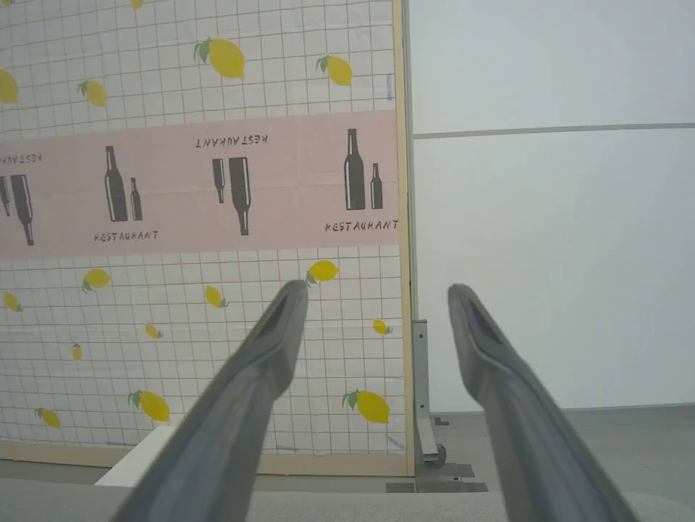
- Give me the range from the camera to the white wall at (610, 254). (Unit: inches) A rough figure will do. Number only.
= 38
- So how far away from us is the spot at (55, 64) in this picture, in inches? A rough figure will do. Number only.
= 35
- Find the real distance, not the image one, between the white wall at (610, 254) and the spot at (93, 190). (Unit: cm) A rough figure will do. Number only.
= 140
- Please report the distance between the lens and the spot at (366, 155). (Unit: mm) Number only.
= 831
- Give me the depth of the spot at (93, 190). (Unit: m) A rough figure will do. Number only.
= 0.92
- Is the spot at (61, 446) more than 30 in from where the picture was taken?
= yes
